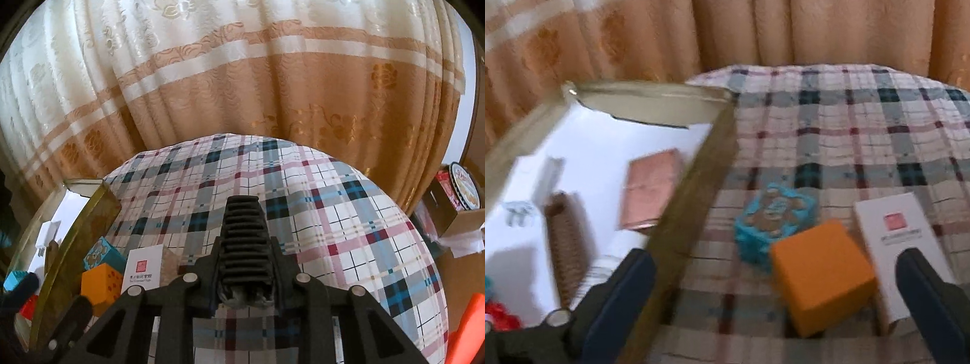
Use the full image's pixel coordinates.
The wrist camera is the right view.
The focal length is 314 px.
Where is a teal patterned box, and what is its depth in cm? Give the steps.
Location: (776, 219)
Endpoints: (740, 257), (802, 191)
Apparent span = √((802 − 740)² + (257 − 191)²) = 91 px
Real span ≈ 5.3 cm
Depth = focal length × real span ÷ apparent span = 314 × 5.3 ÷ 91 = 18.3 cm
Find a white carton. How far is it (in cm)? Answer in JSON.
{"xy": [902, 240], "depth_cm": 15.4}
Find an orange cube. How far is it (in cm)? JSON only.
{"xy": [822, 283], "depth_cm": 12.9}
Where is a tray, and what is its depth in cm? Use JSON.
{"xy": [702, 168], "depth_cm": 19.0}
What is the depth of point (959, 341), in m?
0.06
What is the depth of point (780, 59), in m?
0.41
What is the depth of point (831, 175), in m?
0.23
